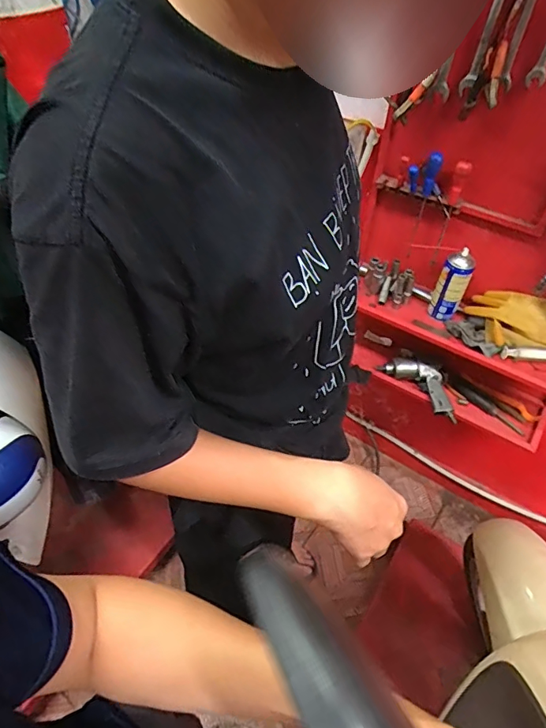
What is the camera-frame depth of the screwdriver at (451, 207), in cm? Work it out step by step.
Edge pixels: (471, 163), (430, 262)
Physical span across the line of sight ~ 23.4 cm
Span in pixels = sqrt((471 - 430)**2 + (262 - 163)**2) = 107 px
Focal length ~ 470 px
Depth = focal length * physical span / span in pixels = 470 * 23.4 / 107 = 102.8 cm
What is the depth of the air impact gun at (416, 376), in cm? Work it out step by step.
Edge pixels: (381, 365), (456, 422)
Physical span across the line of sight ~ 24.2 cm
Span in pixels = sqrt((456 - 381)**2 + (422 - 365)**2) = 94 px
Depth = focal length * physical span / span in pixels = 470 * 24.2 / 94 = 121.0 cm
